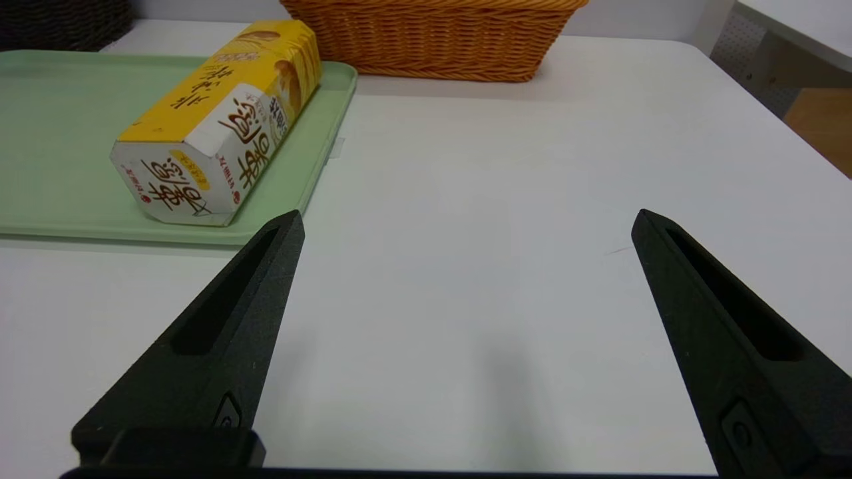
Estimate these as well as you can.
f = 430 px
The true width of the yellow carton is 0.075 m.
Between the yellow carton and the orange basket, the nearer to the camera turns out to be the yellow carton.
